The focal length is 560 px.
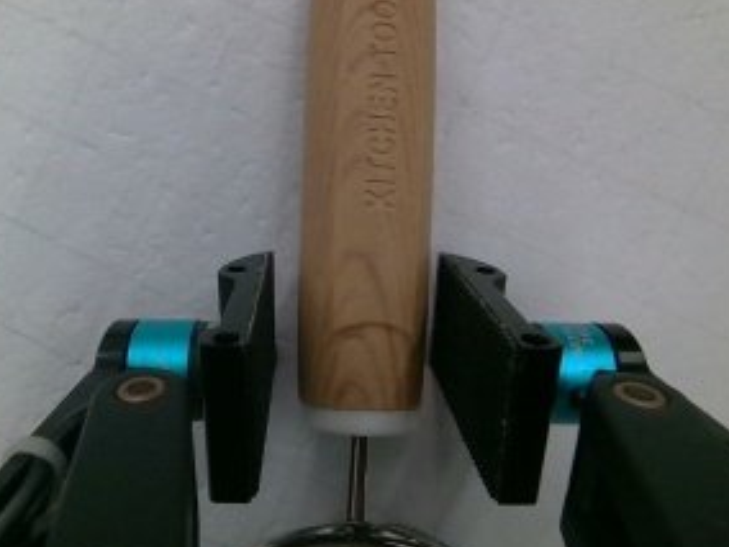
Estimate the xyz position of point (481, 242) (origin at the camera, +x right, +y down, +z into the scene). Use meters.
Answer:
(0.022, -0.006, 0.111)

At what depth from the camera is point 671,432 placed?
2.54 inches

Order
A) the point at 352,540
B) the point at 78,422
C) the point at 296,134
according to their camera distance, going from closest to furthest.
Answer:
1. the point at 78,422
2. the point at 352,540
3. the point at 296,134

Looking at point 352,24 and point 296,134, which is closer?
point 352,24

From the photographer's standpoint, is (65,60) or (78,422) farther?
(65,60)

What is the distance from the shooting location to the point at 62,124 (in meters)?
0.104

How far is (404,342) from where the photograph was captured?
0.274 feet

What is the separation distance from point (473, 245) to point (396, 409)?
0.041 metres

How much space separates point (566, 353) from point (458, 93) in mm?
58

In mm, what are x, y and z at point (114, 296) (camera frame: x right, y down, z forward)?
(-48, 4, 103)

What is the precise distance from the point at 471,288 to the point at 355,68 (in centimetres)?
3.7

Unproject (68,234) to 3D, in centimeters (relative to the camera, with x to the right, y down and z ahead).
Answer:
(-5.8, -0.8, 10.3)

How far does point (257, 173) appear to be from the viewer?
0.353ft

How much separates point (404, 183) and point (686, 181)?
0.213 feet

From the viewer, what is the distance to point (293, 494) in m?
0.104

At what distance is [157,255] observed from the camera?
4.11 inches

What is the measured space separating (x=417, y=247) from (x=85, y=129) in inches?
2.78

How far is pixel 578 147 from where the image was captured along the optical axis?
114 millimetres

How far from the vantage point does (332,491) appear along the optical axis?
10.5 cm

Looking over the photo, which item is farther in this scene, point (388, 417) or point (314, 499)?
point (314, 499)

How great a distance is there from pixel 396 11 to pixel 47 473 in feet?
0.257

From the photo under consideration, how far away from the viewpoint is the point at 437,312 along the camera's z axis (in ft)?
0.310

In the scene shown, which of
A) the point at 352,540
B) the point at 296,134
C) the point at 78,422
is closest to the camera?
the point at 78,422
